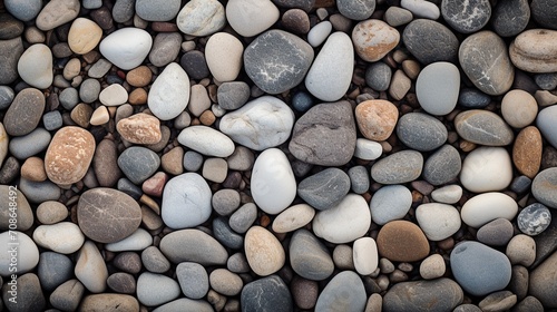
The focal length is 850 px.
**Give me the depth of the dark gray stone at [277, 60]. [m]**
Close to 0.576 m.

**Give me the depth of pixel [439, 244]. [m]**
Close to 0.587 m.

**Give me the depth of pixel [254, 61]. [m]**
Close to 0.579 m.

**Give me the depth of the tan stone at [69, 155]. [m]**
Close to 0.572 m.

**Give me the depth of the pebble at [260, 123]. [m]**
Close to 0.575 m.

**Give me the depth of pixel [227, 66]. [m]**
Close to 0.584 m.

